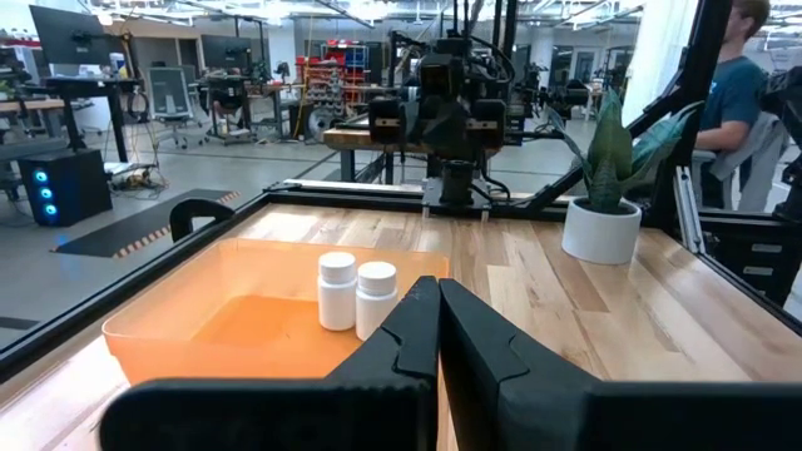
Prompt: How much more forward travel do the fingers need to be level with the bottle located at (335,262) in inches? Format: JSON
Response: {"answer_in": 10.5}

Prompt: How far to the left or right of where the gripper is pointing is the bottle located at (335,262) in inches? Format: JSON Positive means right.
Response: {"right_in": -3.1}

